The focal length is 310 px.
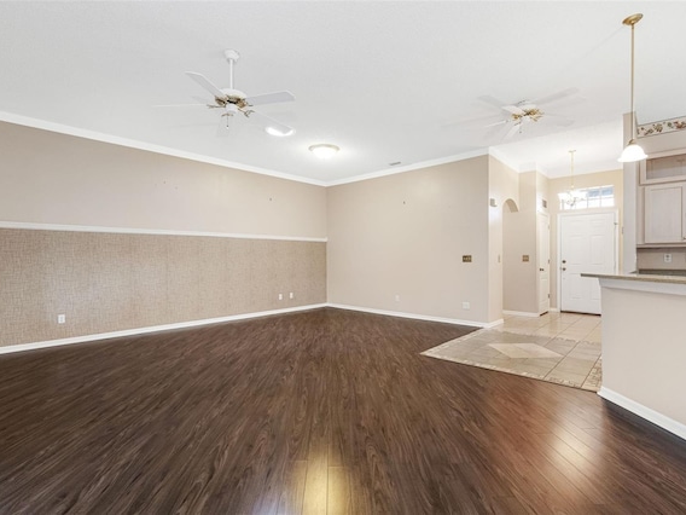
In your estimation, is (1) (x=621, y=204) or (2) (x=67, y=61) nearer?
(2) (x=67, y=61)

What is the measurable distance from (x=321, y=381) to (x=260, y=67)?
3.17m

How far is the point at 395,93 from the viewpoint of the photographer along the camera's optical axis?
3613 millimetres

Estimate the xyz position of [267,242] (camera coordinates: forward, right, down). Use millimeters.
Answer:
(6948, -1666, -333)

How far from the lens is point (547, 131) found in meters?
4.69

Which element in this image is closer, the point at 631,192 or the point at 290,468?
the point at 290,468

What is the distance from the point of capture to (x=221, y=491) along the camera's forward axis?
1.66 m

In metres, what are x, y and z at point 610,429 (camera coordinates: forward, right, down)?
(2.27, 1.93, 1.24)

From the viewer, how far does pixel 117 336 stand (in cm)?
495

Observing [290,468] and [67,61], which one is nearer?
[290,468]

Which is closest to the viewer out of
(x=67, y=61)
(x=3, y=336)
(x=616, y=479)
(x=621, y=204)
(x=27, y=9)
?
(x=616, y=479)

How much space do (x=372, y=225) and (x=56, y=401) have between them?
5814mm

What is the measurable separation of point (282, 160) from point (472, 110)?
360 cm

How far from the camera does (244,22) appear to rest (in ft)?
8.25

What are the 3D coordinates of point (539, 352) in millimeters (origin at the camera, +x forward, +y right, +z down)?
(4095, 2562, 1238)

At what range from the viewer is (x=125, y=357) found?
3972 millimetres

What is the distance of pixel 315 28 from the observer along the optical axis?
2.58 m

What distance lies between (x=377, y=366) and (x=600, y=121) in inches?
181

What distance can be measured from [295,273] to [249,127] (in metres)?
3.68

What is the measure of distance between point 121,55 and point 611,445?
5.03 m

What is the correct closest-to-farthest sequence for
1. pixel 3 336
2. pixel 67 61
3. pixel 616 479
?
pixel 616 479 → pixel 67 61 → pixel 3 336

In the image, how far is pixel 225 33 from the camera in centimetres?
264

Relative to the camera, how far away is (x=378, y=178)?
709 centimetres
